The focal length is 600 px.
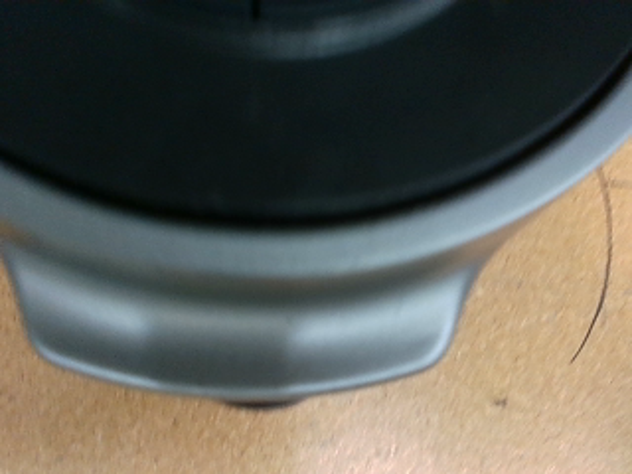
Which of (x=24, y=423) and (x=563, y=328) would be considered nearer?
(x=24, y=423)

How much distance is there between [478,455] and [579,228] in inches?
6.34

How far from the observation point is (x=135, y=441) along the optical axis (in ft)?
1.111

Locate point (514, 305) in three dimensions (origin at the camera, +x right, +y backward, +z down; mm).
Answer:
(119, -382, 43)

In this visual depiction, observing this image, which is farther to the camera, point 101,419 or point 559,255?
point 559,255

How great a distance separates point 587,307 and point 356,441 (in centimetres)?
16.9

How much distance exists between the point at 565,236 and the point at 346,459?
7.87 inches

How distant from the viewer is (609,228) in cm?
40.3

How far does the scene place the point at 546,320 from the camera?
38.0 centimetres

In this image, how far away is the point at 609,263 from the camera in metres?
0.396

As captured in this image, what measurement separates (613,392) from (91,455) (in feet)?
1.006

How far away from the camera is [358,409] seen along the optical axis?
354 millimetres

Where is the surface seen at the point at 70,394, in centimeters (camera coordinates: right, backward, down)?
(-14.4, -34.3, 8.9)

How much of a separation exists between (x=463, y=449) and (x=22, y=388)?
0.829ft

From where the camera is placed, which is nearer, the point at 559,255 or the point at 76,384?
the point at 76,384

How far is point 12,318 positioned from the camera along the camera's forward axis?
1.152 ft

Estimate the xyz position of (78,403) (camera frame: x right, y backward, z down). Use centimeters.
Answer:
(-13.9, -34.2, 9.4)

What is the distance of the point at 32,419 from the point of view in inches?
13.27

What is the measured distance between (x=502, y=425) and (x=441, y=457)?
4.2cm

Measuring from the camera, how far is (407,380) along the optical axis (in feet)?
1.188

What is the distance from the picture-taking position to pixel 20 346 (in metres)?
0.348
